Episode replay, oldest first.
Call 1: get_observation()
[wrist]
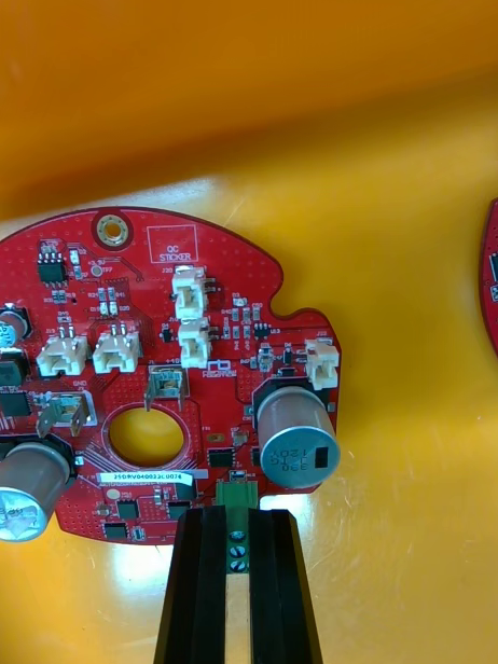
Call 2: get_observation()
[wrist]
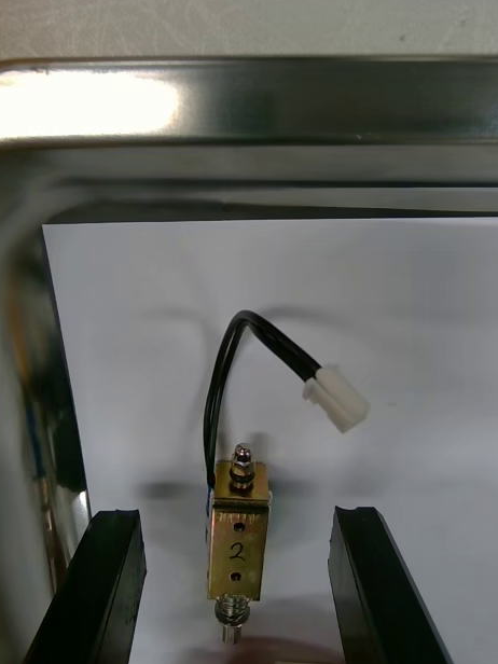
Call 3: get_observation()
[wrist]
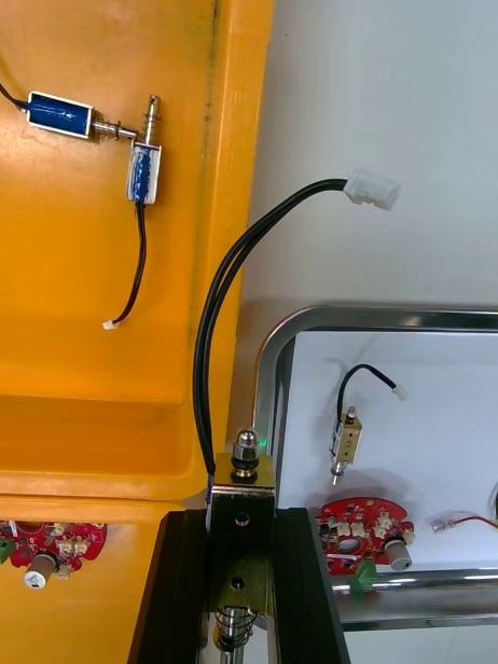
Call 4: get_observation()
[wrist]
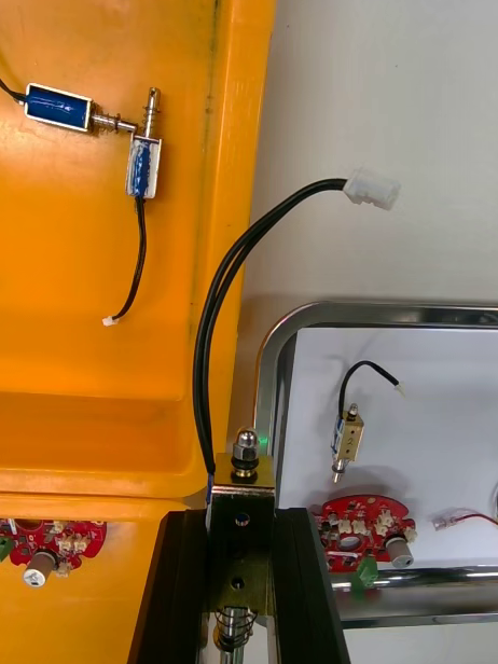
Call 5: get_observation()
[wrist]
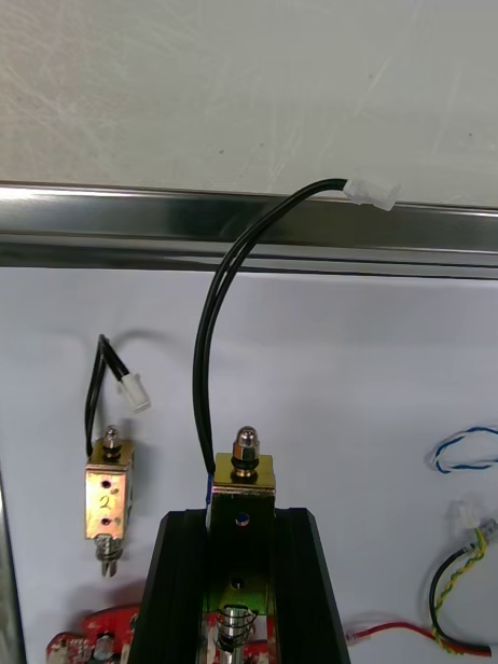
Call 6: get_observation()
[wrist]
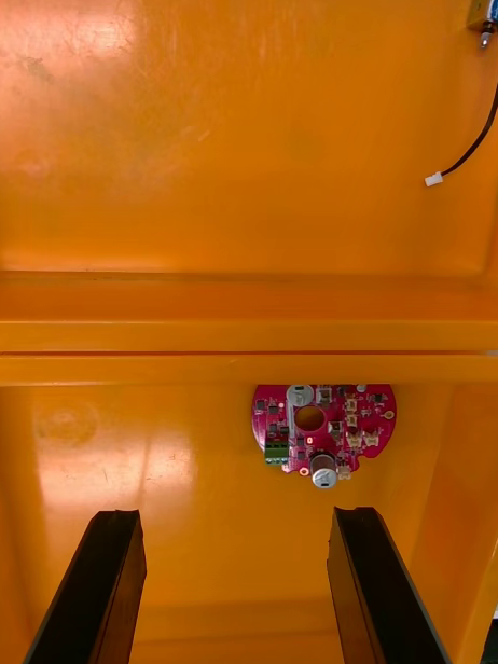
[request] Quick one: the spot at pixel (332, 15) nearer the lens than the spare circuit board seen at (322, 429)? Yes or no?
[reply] yes
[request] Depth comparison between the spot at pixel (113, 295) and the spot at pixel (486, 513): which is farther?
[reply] spot at pixel (486, 513)
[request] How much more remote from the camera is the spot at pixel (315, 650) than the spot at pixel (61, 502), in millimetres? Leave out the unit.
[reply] 66
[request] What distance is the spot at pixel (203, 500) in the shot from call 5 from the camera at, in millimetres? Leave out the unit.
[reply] 161
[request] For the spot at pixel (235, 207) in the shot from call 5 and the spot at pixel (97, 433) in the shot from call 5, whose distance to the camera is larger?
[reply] spot at pixel (97, 433) in the shot from call 5
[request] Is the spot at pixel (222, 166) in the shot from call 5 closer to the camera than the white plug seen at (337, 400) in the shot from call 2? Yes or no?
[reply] no
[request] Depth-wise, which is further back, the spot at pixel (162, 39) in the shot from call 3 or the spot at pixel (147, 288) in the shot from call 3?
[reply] spot at pixel (147, 288) in the shot from call 3
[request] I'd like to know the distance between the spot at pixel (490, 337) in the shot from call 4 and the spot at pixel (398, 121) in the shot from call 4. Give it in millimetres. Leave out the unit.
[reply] 153
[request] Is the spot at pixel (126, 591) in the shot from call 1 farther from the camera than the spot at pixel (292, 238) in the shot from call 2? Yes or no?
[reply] yes
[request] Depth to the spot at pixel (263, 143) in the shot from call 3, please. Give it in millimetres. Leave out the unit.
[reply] 231
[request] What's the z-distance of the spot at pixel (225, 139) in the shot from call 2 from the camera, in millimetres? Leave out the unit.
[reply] 62
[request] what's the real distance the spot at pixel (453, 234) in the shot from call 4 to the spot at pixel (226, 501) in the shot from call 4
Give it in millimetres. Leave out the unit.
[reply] 230
